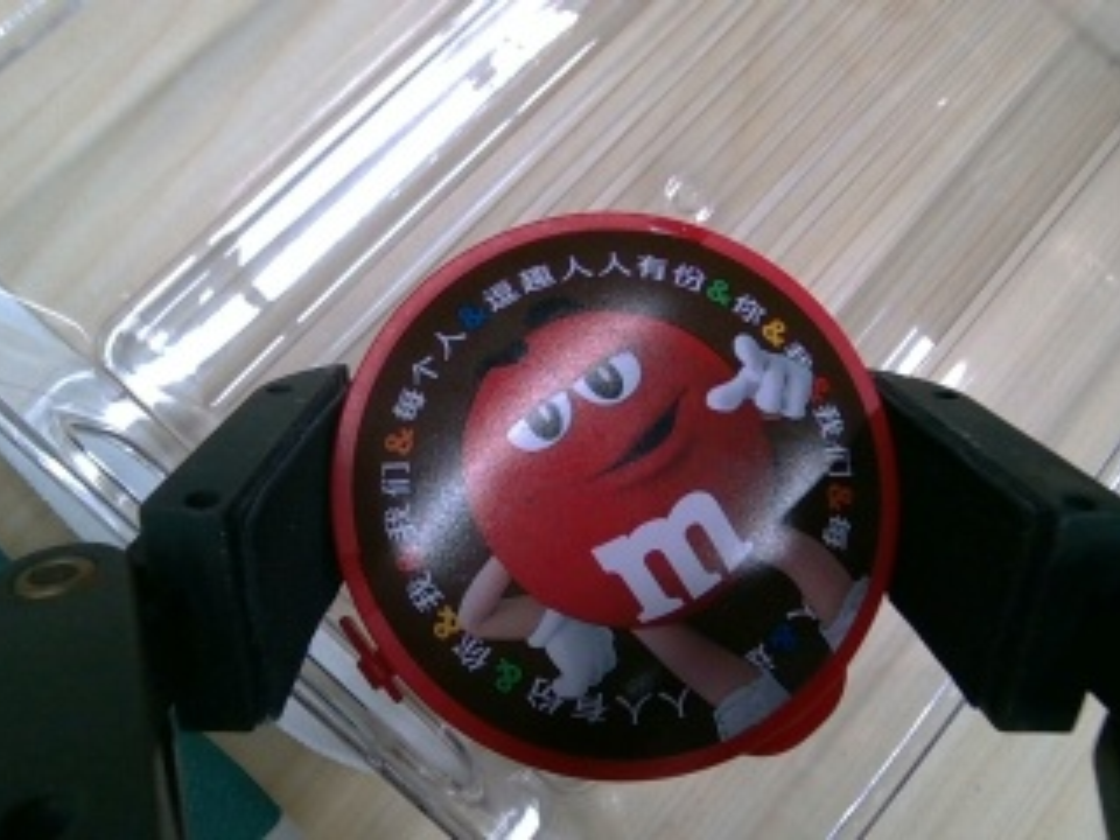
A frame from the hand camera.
**Question:** Could you tell me the width of the round red-rimmed tin located at (617, 484)?
**Answer:** 6.0 centimeters

**Question:** depth from camera for the round red-rimmed tin located at (617, 484)
**Answer:** 7.8 centimeters

